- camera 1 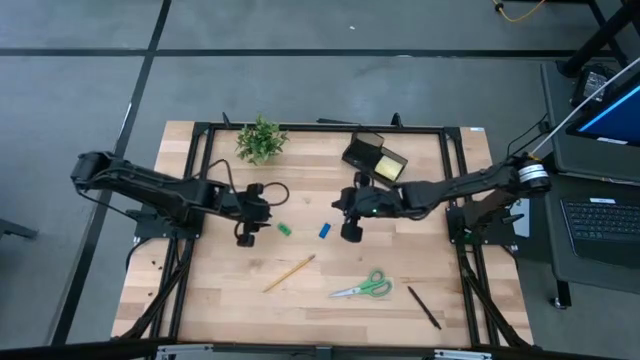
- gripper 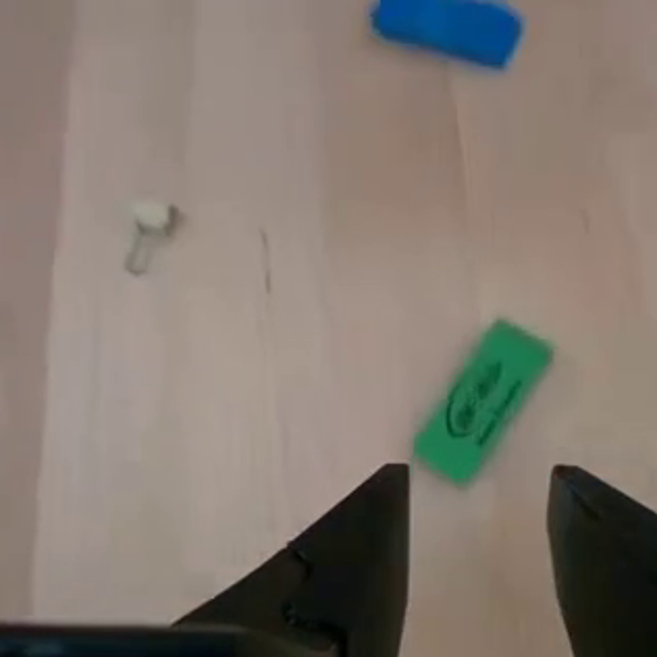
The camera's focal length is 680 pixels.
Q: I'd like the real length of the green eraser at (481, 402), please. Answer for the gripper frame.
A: 4.9cm
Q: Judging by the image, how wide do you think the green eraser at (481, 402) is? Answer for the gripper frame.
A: 2.0cm
